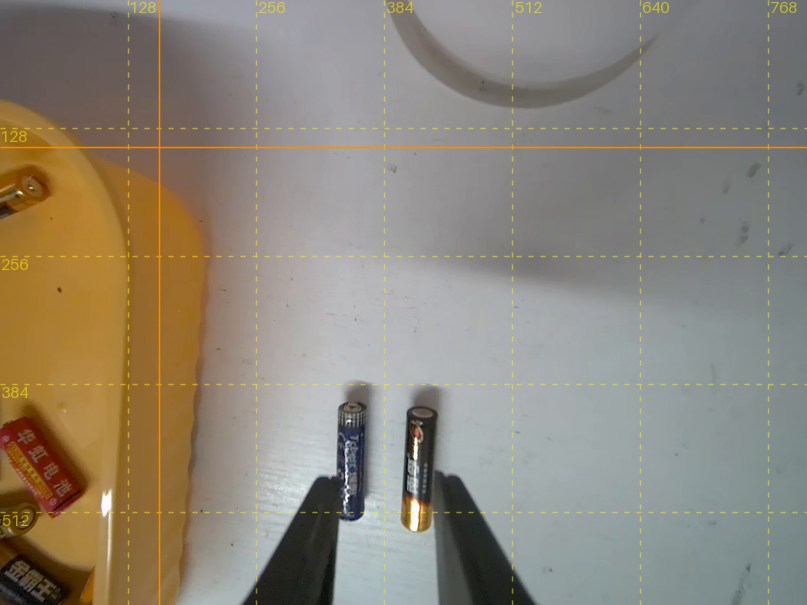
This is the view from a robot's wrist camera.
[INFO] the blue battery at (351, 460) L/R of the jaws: left
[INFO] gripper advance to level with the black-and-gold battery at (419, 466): 1.9 inches
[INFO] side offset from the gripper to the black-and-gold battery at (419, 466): right by 0.6 inches
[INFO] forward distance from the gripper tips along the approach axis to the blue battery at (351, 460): 2.1 inches
